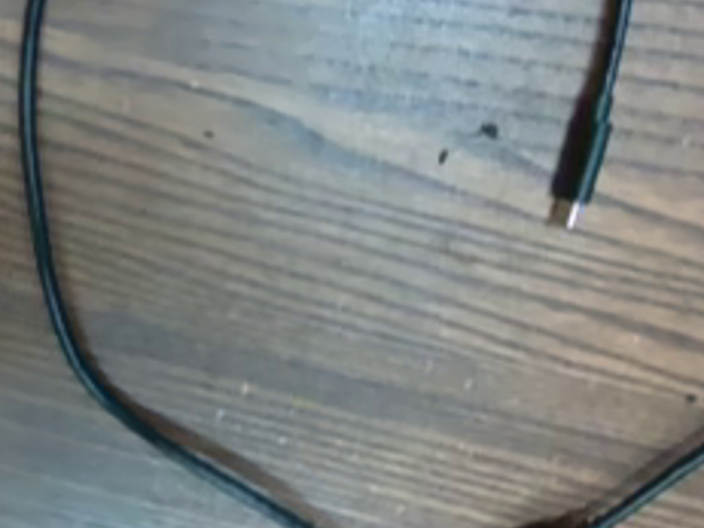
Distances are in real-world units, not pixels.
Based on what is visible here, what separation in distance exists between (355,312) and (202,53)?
3.34 inches

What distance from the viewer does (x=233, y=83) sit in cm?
27.5

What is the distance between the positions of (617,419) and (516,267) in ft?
0.184

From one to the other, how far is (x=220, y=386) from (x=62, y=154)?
0.265 ft

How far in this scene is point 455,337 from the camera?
29.7 centimetres

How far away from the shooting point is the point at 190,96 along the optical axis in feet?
0.896

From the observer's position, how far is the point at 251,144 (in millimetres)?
278

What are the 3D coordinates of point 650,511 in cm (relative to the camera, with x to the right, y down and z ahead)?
(8.8, 7.5, 31.7)

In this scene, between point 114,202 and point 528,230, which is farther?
point 528,230

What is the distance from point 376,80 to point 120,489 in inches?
5.48

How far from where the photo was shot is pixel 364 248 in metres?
0.288

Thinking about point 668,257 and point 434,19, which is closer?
point 434,19

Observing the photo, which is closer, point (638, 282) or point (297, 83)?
point (297, 83)

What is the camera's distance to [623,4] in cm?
28.8

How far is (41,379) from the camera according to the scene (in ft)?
0.913

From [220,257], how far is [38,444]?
0.255ft

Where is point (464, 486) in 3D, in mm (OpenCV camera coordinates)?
(32, 67, 306)

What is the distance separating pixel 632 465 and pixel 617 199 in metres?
0.080

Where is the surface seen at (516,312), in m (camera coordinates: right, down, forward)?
(0.045, 0.014, 0.299)

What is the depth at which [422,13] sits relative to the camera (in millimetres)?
281

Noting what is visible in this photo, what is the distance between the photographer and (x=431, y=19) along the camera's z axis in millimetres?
281
